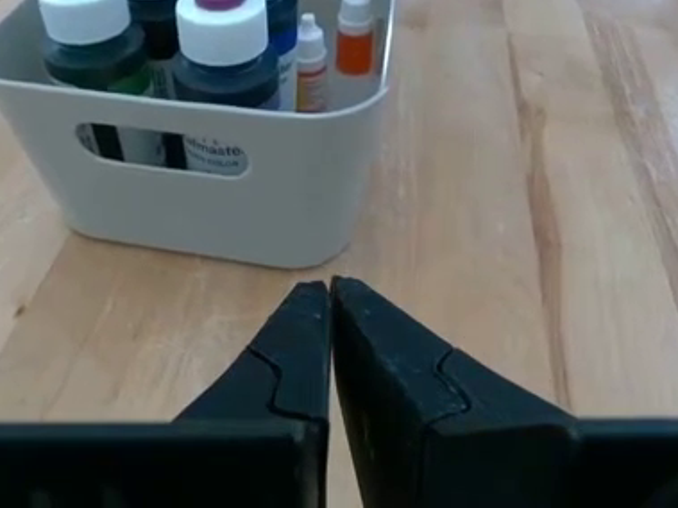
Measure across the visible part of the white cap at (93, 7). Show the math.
True span ≈ 2.6 cm
Opposite edges: (42, 14), (126, 3)
Span in the image = √((126 − 42)² + (14 − 3)²) = 85 px
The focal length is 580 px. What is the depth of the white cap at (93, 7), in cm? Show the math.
Depth = focal length × true span ÷ span in the image = 580 × 2.6 ÷ 85 = 17.7 cm
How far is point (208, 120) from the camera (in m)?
0.172
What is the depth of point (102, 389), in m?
0.194
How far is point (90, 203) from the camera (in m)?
0.220
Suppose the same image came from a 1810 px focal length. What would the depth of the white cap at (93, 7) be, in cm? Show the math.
Depth = focal length × true span ÷ span in the image = 1810 × 2.6 ÷ 85 = 55.4 cm
